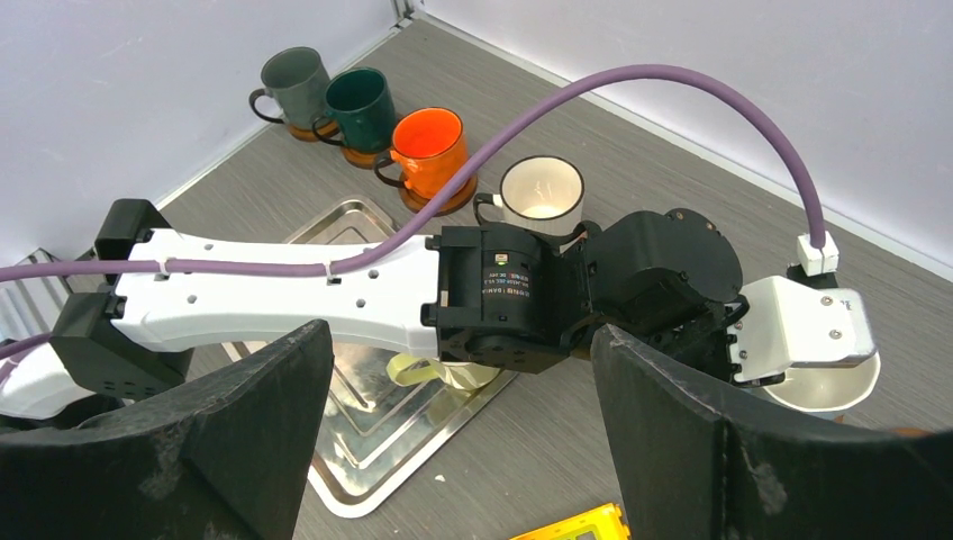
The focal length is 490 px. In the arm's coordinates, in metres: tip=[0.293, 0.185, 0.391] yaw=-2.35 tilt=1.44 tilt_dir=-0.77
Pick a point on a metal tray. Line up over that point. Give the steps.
Metal tray: at (388, 422)
Going straight down, the gripper lands at: (511, 504)
Offset right in the picture ≈ -0.127 m
Offset up in the picture ≈ 0.083 m
Picture right, in the arm's axes = (cos(yaw), sin(yaw)) = (cos(-2.35), sin(-2.35)) = (-0.703, -0.711)
Picture up, in the arm's axes = (-sin(yaw), cos(yaw)) = (0.711, -0.703)
Move = offset right × picture right + offset up × picture up = -0.127 × (-0.703, -0.711) + 0.083 × (0.711, -0.703) = (0.148, 0.032) m
Target = tip + move = (0.293, 0.185) + (0.148, 0.032) = (0.441, 0.217) m
Length of the move = √(0.148² + 0.032²) = 0.151 m
Already lined up (within 0.02 m)? 0.151 ≥ 0.02, so no
